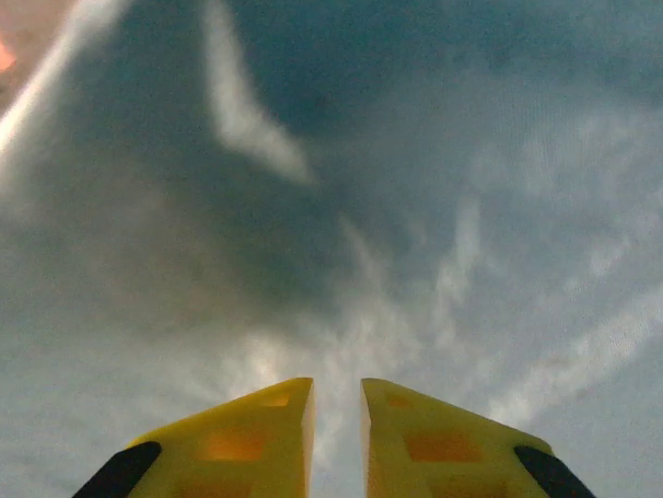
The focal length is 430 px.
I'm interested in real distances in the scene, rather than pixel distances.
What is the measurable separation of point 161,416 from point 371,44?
0.366 feet

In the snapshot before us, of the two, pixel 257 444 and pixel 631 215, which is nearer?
pixel 257 444

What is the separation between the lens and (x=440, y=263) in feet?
0.341

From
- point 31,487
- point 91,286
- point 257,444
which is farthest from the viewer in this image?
point 31,487

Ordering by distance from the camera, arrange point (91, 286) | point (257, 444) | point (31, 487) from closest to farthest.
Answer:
point (257, 444), point (91, 286), point (31, 487)

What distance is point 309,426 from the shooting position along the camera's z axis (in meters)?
0.084

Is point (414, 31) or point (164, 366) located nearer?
point (414, 31)

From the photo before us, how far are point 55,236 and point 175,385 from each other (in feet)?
0.170

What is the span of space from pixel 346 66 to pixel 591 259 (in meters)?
0.084

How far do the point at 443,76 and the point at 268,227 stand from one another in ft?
0.149

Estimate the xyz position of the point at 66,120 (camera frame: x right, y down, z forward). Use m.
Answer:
(-0.045, -0.022, 0.072)

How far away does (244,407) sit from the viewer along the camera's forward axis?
0.247 ft

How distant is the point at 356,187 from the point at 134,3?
0.049 meters

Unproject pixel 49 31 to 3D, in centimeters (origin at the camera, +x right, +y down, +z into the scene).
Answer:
(-4.3, -3.3, 6.4)

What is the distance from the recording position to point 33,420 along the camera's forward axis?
0.376 feet

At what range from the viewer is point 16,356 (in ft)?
0.331

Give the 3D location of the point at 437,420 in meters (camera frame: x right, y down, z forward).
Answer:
(0.018, 0.028, 0.071)

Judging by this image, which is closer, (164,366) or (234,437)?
(234,437)

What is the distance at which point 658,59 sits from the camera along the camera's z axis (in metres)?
0.082

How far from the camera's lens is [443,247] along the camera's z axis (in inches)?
3.99

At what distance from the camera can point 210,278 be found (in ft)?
0.315

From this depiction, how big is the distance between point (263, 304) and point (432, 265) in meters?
0.042

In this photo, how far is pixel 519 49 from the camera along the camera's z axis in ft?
0.252
